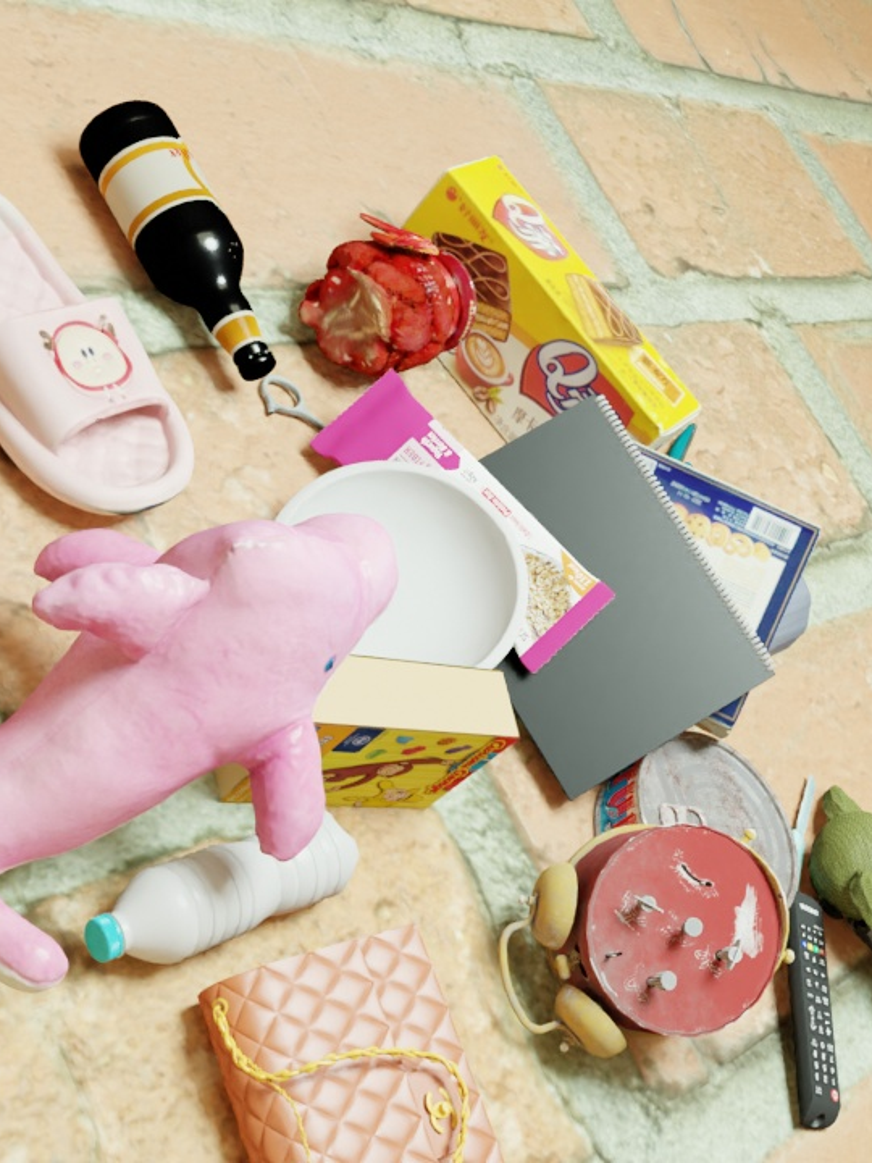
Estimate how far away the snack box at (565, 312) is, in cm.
102.5
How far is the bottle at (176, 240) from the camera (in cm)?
89.0
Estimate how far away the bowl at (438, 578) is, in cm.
84.2
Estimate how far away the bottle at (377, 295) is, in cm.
95.9
